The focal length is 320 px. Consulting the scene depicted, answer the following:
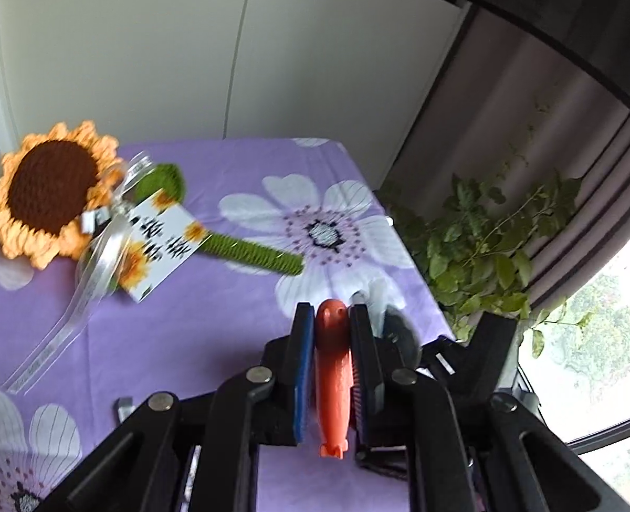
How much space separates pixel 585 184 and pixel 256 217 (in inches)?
26.32

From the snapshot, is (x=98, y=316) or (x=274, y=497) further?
(x=98, y=316)

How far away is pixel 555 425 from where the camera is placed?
833 millimetres

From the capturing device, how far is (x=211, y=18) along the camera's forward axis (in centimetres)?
45.8

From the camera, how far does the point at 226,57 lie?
1.773 ft

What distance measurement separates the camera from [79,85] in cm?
44.6

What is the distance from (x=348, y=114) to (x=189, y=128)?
0.402 m

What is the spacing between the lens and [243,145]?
0.487 meters

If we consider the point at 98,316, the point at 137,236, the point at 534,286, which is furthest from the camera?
the point at 534,286

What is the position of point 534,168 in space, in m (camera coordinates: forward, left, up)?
(0.591, -0.498, 0.193)

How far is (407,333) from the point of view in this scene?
9.77 inches

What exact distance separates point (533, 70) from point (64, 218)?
903 millimetres

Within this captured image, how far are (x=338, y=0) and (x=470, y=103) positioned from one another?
450 millimetres

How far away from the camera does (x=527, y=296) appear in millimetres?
621

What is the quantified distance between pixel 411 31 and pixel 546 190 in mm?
486

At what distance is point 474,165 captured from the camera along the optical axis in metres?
0.761

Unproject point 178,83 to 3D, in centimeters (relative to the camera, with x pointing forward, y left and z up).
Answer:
(54.8, 28.5, 34.5)

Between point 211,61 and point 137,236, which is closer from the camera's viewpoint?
point 137,236

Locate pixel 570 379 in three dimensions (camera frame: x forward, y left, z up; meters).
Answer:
(0.922, -1.006, -0.525)

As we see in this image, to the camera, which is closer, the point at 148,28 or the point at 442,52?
the point at 148,28

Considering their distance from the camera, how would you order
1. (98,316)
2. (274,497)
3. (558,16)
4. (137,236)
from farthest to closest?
1. (558,16)
2. (137,236)
3. (98,316)
4. (274,497)

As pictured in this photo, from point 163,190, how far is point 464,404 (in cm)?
38.9

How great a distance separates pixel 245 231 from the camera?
0.387 m
